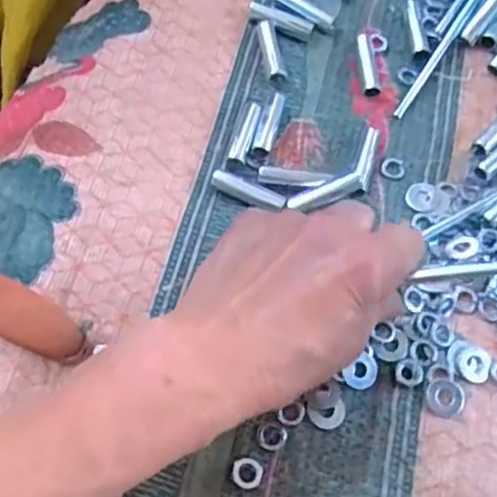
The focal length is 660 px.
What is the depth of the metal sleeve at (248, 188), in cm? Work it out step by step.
Edge pixels: (211, 177), (283, 207)
Actual size ≈ 4.3 cm
Apparent size = sqrt((283 - 211)^2 + (207 - 177)^2) = 78 px
Depth = focal length * actual size / apparent size = 660 * 4.3 / 78 = 36.4 cm
